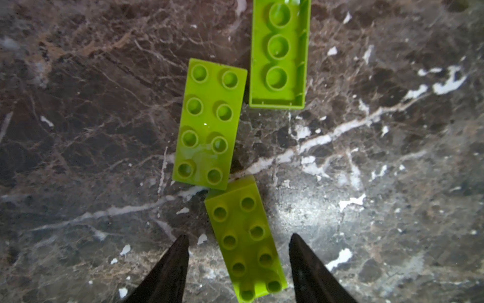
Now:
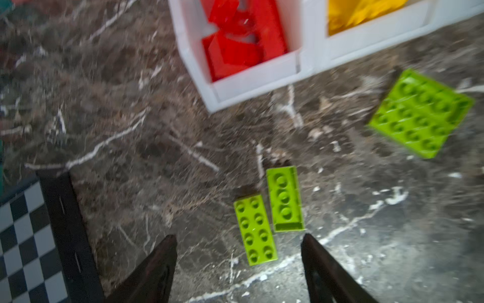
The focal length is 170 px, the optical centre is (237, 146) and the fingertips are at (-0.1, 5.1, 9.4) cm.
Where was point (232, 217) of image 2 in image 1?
[173, 82]
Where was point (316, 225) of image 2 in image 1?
[319, 113]
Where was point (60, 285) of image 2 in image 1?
out of view
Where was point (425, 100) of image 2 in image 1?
out of view
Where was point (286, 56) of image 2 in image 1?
out of view
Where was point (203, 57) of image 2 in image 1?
out of view
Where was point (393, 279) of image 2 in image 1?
[405, 200]
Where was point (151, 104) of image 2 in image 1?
out of view
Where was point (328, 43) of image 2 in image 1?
out of view
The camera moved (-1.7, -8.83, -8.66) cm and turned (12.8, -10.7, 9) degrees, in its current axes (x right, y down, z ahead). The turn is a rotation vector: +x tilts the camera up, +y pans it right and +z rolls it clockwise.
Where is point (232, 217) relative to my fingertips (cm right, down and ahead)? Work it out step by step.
In image 1: (173, 82)
Lens distortion: small, but non-square pixels can throw off triangulation
Estimated depth ≈ 20.8 cm
Right of the camera ≈ -0.6 cm
Down from the camera ≈ 8.1 cm
Offset = (right, down, depth) − fingertips = (-0.6, 8.1, 20.8) − (-0.1, 5.1, 9.4) = (-0.5, 3.0, 11.4) cm
Would the fingertips close on that exact spot? no
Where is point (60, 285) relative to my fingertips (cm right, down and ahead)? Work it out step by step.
In image 1: out of view, so can't triangulate
Estimated depth ≈ 19.9 cm
Right of the camera ≈ -20.7 cm
Down from the camera ≈ 15.4 cm
Offset = (right, down, depth) − fingertips = (-20.7, 15.4, 19.9) − (-0.1, 5.1, 9.4) = (-20.6, 10.3, 10.5) cm
Would the fingertips close on that exact spot? no
